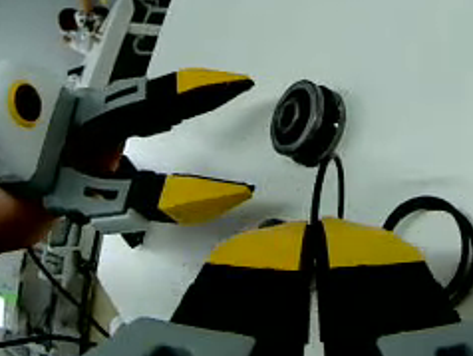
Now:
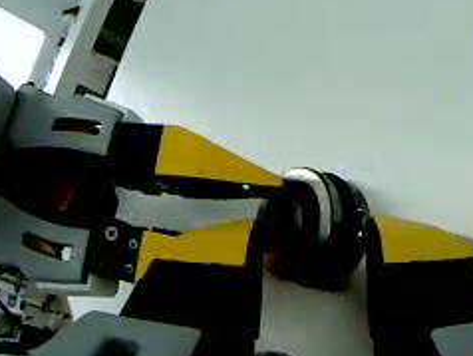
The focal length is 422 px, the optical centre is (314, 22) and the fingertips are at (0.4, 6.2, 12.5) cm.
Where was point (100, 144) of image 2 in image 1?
[140, 95]
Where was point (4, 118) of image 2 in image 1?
[71, 108]
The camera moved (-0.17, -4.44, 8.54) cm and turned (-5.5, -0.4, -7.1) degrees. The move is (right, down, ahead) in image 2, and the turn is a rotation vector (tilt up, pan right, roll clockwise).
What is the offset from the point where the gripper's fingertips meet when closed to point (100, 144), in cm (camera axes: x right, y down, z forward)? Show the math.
Match in image 1: (140, 95)
Lens distortion: too large to triangulate
Depth ≈ 14.2 cm
Right of the camera ≈ -8.2 cm
Down from the camera ≈ 4.7 cm
From the fingertips = (right, down, depth) - fingertips = (-8.2, 4.7, 14.2) - (0.4, 6.2, 12.5) = (-8.6, -1.5, 1.7) cm
Would closing now pinch that exact spot? no
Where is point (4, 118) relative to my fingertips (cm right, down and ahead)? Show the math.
Match in image 1: (71, 108)
Lens distortion: too large to triangulate
Depth ≈ 14.2 cm
Right of the camera ≈ -13.3 cm
Down from the camera ≈ 4.1 cm
From the fingertips = (right, down, depth) - fingertips = (-13.3, 4.1, 14.2) - (0.4, 6.2, 12.5) = (-13.7, -2.1, 1.7) cm
Would closing now pinch that exact spot? no
